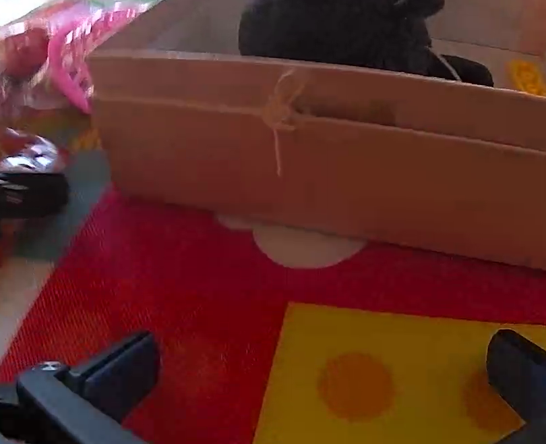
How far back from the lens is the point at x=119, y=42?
7.2 in or so.
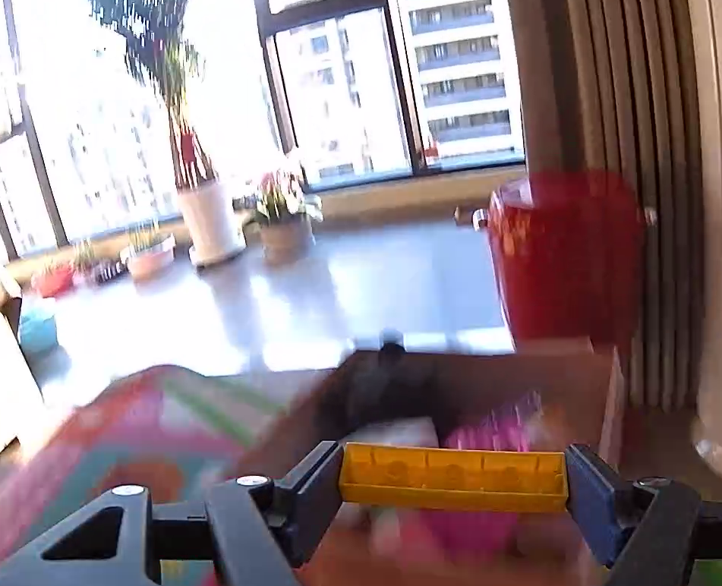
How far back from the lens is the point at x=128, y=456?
17.9 in or so.
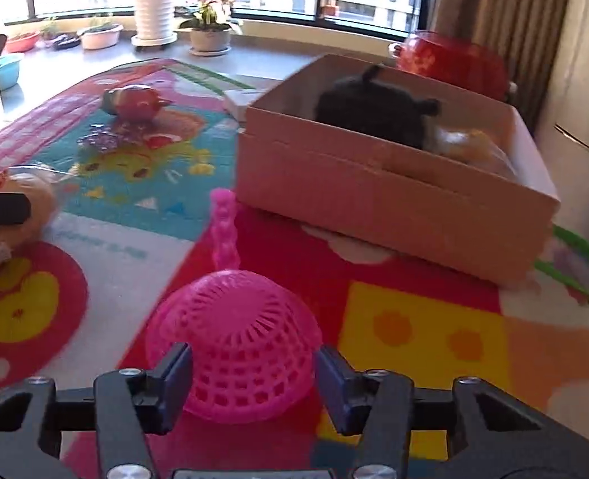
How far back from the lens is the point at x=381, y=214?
9.8 in or so.
